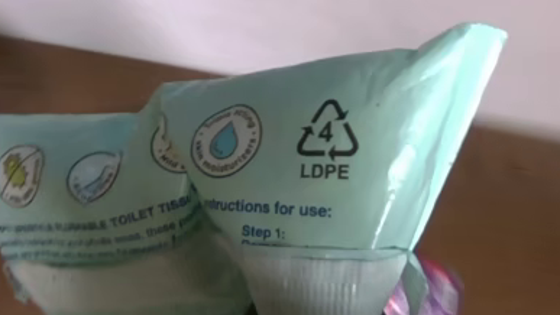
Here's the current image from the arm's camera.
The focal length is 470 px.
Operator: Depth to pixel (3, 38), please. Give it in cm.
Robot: 57.3
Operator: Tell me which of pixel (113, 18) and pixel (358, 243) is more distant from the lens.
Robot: pixel (113, 18)
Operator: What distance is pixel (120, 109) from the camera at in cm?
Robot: 58.0
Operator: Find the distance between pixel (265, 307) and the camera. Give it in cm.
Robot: 7.1
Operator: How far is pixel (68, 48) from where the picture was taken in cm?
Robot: 59.2
